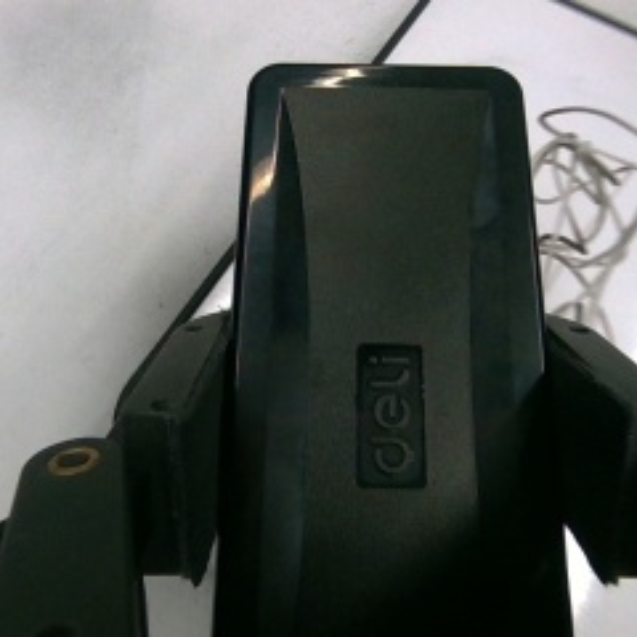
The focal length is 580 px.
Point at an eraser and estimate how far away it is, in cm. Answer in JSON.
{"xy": [383, 359], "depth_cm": 7.9}
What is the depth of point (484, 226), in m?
0.083
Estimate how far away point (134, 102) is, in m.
0.186
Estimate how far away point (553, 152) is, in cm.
17.7
